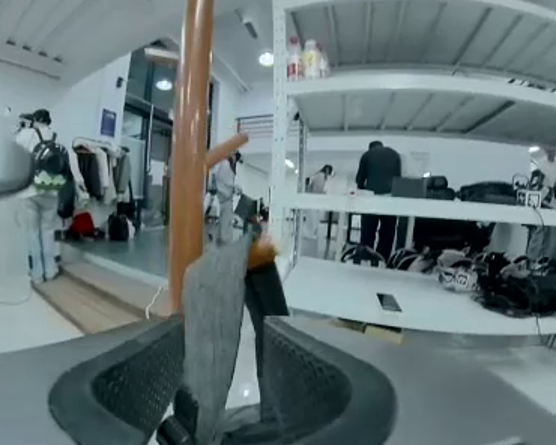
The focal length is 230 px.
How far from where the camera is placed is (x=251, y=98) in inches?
253.12

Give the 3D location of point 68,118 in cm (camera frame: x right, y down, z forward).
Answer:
(-278.2, -143.3, 205.7)

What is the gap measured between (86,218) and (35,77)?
2.11 metres

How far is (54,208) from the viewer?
154.5 cm

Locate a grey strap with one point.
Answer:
[217,311]

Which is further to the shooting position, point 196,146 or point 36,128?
point 36,128

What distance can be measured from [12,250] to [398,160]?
408.0 cm

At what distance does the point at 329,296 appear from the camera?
88.4 centimetres

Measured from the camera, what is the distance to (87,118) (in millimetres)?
2339

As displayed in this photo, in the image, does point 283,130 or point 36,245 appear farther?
point 36,245

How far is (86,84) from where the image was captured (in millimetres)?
2182

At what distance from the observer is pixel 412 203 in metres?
0.71

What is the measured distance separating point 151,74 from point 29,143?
128.62 inches

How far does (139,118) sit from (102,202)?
1.91 m

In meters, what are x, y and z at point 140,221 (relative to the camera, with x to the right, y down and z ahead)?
(-2.563, 0.017, 3.762)

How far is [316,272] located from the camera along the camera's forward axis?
3.735 feet

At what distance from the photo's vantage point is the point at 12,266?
4.648 ft

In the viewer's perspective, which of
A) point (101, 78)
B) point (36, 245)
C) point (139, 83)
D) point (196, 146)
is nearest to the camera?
point (196, 146)
